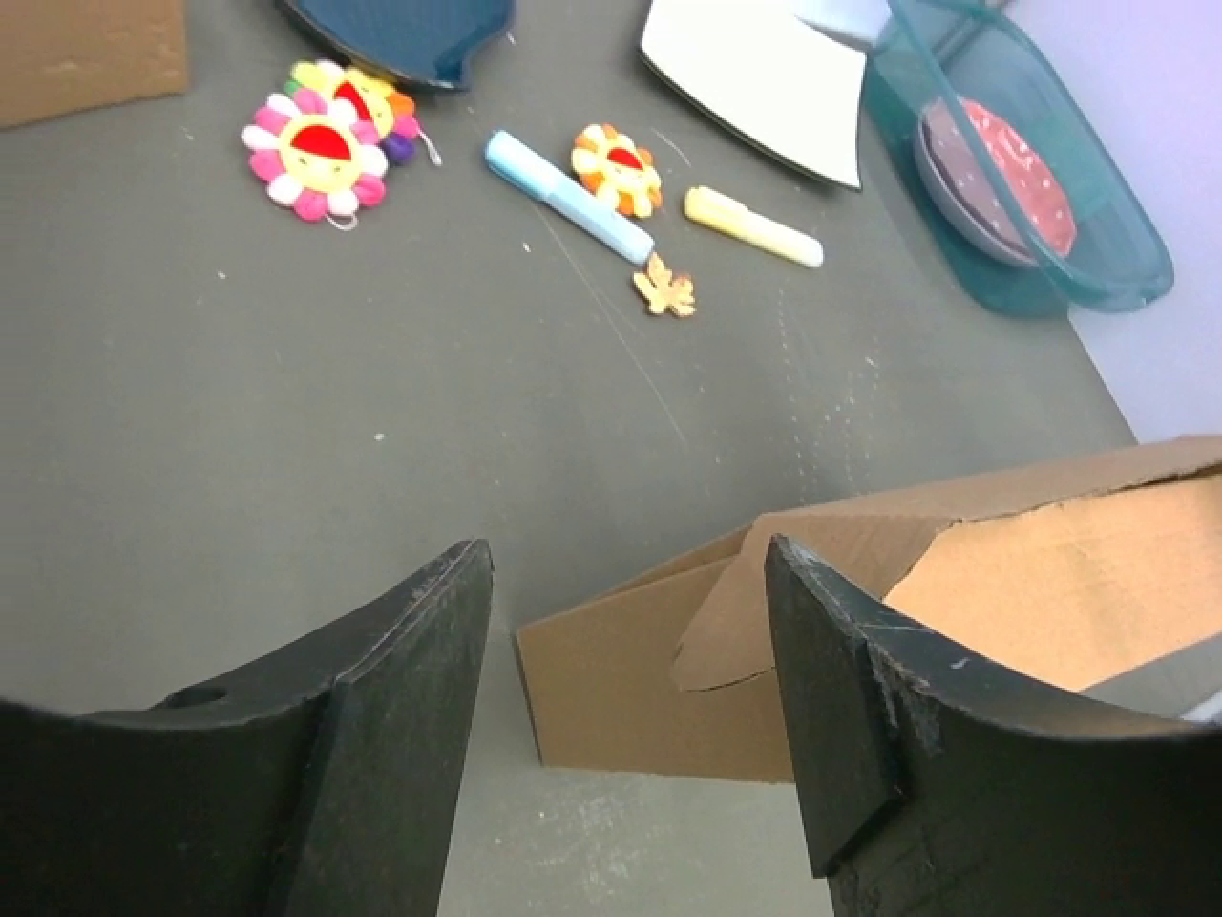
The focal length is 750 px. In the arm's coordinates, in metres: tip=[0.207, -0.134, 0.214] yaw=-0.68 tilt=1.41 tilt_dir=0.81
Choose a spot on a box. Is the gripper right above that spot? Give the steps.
Box: pixel (1075, 572)
Spot straight below the gripper: (405, 724)
Error right in the image ≈ 0.176 m
Error up in the image ≈ 0.034 m
Image right, in the arm's axes = (cos(yaw), sin(yaw)) = (cos(-0.68), sin(-0.68)) = (0.778, -0.629)
Image up, in the arm's axes = (-sin(yaw), cos(yaw)) = (0.629, 0.778)
Move = error right · image right + error up · image up = 0.176 · (0.778, -0.629) + 0.034 · (0.629, 0.778) = (0.158, -0.084) m
Target = tip + move = (0.207, -0.134) + (0.158, -0.084) = (0.365, -0.218) m
Distance to move = √(0.158² + (-0.084)²) = 0.179 m
Lined up (within 0.02 m)? 0.179 ≥ 0.02, so no
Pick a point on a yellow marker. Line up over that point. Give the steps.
Yellow marker: pixel (707, 205)
Spot straight below the gripper: (405, 724)
Error right in the image ≈ 0.149 m
Error up in the image ≈ 0.357 m
Image right, in the arm's axes = (cos(yaw), sin(yaw)) = (cos(-0.68), sin(-0.68)) = (0.778, -0.629)
Image up, in the arm's axes = (-sin(yaw), cos(yaw)) = (0.629, 0.778)
Move = error right · image right + error up · image up = 0.149 · (0.778, -0.629) + 0.357 · (0.629, 0.778) = (0.340, 0.184) m
Target = tip + move = (0.207, -0.134) + (0.340, 0.184) = (0.547, 0.050) m
Distance to move = √(0.340² + 0.184²) = 0.387 m
Lined up to begin with (within 0.02 m)? 0.387 ≥ 0.02, so no
